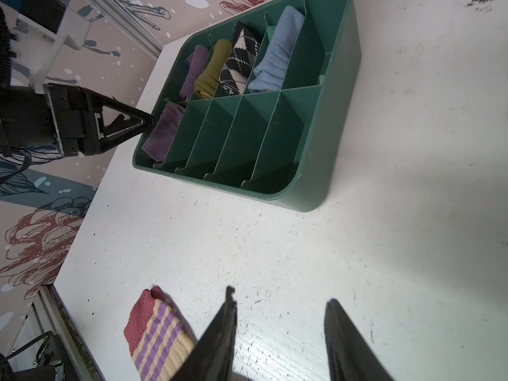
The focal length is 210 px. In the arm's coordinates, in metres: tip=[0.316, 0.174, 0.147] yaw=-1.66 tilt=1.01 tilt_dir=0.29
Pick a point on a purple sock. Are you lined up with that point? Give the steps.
Purple sock: pixel (163, 132)
Going straight down, the gripper lands at: (351, 300)
Gap right in the image ≈ -0.239 m
Gap up in the image ≈ 0.224 m
Image right, in the arm's axes = (cos(yaw), sin(yaw)) = (cos(-1.66), sin(-1.66)) = (-0.089, -0.996)
Image up, in the arm's axes = (-sin(yaw), cos(yaw)) = (0.996, -0.089)
Move = gap right × image right + gap up × image up = -0.239 × (-0.089, -0.996) + 0.224 × (0.996, -0.089) = (0.244, 0.218) m
New position = tip + move = (0.316, 0.174) + (0.244, 0.218) = (0.560, 0.392) m
Distance to move = √(0.244² + 0.218²) = 0.327 m
Lined up (within 0.02 m)? 0.327 ≥ 0.02, so no
